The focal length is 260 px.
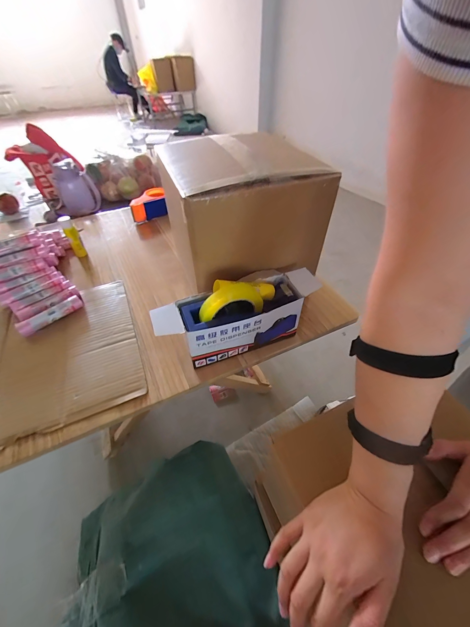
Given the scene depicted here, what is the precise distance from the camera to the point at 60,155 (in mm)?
1066

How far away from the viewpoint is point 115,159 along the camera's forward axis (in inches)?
40.95

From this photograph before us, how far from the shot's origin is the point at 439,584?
0.30m

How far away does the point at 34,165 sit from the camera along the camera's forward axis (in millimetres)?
1040

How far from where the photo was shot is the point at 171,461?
583 millimetres

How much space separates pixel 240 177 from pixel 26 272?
514mm

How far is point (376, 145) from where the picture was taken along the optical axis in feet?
5.68

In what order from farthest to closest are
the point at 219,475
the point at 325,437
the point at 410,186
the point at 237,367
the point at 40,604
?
the point at 40,604 > the point at 219,475 > the point at 237,367 > the point at 325,437 > the point at 410,186

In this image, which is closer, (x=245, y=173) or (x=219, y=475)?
(x=245, y=173)

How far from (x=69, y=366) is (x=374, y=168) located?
2.07 metres

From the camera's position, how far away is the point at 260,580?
52.1 cm

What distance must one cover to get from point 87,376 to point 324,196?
507 millimetres

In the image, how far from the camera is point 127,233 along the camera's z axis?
81.2 centimetres

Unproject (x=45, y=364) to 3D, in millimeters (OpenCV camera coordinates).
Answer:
(-348, 94, 476)

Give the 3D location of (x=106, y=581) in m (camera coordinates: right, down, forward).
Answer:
(-0.238, 0.497, 0.482)

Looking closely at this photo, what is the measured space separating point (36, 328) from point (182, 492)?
452 millimetres

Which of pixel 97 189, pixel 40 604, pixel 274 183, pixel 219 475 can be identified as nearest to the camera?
pixel 274 183

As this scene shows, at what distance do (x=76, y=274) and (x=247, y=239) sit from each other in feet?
1.71

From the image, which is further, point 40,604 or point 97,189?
point 97,189

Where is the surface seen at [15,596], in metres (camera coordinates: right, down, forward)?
(-0.576, 0.743, 0.681)

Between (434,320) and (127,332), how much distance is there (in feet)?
1.62

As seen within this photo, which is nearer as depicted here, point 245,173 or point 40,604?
point 245,173

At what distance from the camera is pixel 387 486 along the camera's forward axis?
10.37 inches
